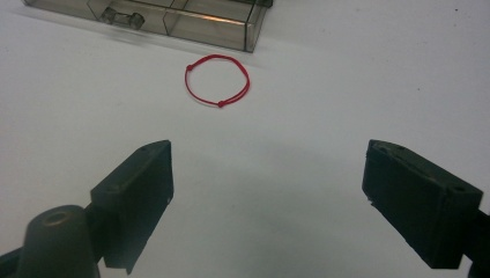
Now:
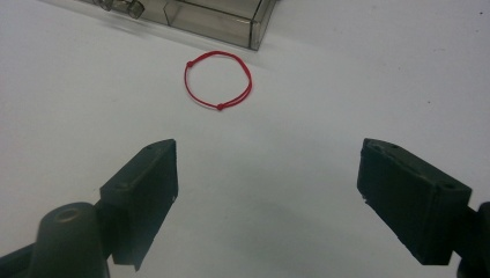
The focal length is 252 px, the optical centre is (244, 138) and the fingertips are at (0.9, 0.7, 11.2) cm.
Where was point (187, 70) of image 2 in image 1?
[187, 72]
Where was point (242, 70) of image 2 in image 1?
[239, 70]
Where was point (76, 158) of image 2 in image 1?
[82, 159]
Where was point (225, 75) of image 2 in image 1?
[224, 76]
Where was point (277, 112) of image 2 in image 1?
[276, 106]
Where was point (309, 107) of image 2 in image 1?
[305, 100]
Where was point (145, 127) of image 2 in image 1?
[147, 127]
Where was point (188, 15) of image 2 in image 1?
[186, 25]
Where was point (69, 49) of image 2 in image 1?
[74, 60]
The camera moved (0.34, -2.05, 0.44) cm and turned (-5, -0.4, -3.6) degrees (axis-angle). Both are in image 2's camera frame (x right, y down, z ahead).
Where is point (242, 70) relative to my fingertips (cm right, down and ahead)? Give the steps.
Same point in image 1: (239, 70)
Lens distortion: small
With the camera's turn undone = (239, 70) rotated by (5, 0.4, 3.6) degrees = (246, 46)
Disparity in y = 46 - 70 = -24 px
Pixels from centre = 46 - 138 = -92 px
Depth = (focal length × move down - pixels from centre × move ahead) / disparity = (252 × (-2.05) - (-92) × 0.44) / (-24) = (-516.6 - (-40.48)) / (-24) = -476.12 / (-24) = 19.8 cm
Right of the camera = (x - centre x) × depth / focal length = (242 - 244) × 19.8 / 252 = -0.2 cm
Down from the camera = (y - centre y) × depth / focal length = (70 - 138) × 19.8 / 252 = -5.3 cm
From the fingertips = (right, down, depth) - fingertips = (-0.2, -5.3, 19.8) - (0.9, 0.7, 11.2) = (-1.1, -6.0, 8.6) cm
Between the fingers? no
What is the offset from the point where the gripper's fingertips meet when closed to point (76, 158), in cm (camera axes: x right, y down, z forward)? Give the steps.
Same point in image 1: (82, 159)
Lens distortion: small
With the camera's turn undone = (82, 159) rotated by (5, 0.4, 3.6) degrees = (84, 127)
Disparity in y = 127 - 158 = -31 px
Pixels from centre = 127 - 138 = -11 px
Depth = (focal length × move down - pixels from centre × move ahead) / disparity = (252 × (-2.05) - (-11) × 0.44) / (-31) = (-516.6 - (-4.84)) / (-31) = -511.76 / (-31) = 16.5 cm
Right of the camera = (x - centre x) × depth / focal length = (76 - 244) × 16.5 / 252 = -11.0 cm
Down from the camera = (y - centre y) × depth / focal length = (158 - 138) × 16.5 / 252 = 1.3 cm
From the fingertips = (right, down, depth) - fingertips = (-11.0, 1.3, 16.5) - (0.9, 0.7, 11.2) = (-11.9, 0.6, 5.3) cm
Between the fingers? no
